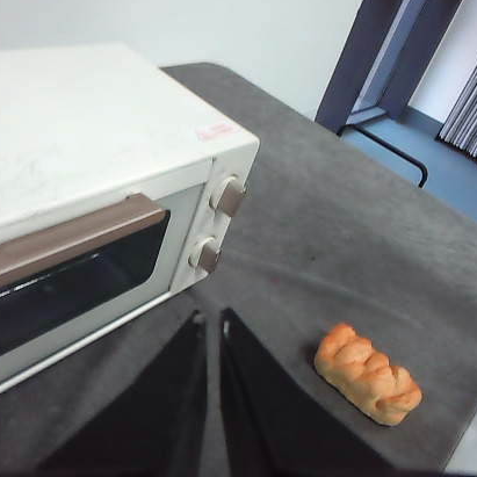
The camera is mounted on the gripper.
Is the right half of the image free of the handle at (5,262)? Yes
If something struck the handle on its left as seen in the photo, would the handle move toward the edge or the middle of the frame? The middle
